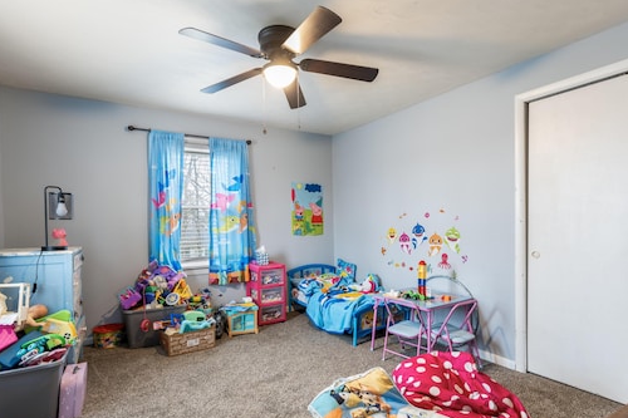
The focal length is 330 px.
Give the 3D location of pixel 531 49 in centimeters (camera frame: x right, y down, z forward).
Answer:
(160, -117, 250)

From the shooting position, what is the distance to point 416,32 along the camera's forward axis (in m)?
2.24

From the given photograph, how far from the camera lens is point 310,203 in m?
4.69

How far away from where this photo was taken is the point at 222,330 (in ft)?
11.8

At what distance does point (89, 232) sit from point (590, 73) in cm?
445

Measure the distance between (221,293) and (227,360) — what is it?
3.89 feet

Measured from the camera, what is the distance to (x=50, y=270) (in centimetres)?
243

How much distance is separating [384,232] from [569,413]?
7.55 feet

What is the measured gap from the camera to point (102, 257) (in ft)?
11.1

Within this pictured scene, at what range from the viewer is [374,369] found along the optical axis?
1.86 metres

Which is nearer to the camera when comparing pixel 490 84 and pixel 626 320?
pixel 626 320

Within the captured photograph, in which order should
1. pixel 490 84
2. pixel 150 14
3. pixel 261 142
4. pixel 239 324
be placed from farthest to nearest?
pixel 261 142 → pixel 239 324 → pixel 490 84 → pixel 150 14

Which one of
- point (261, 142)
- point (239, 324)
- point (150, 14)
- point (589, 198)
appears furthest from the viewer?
point (261, 142)

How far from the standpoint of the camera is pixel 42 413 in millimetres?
1930

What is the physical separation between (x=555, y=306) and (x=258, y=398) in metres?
2.31

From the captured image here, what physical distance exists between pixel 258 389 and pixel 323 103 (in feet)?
8.97

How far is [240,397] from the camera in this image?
90.1 inches

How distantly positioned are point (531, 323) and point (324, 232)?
8.99 feet

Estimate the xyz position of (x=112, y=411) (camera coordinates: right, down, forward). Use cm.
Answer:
(-133, 133, 211)

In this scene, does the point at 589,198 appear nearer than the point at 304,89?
Yes

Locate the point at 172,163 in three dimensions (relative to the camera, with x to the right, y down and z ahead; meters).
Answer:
(-1.58, -0.50, 3.68)

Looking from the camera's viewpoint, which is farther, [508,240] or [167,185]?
[167,185]

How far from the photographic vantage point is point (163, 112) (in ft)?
12.2
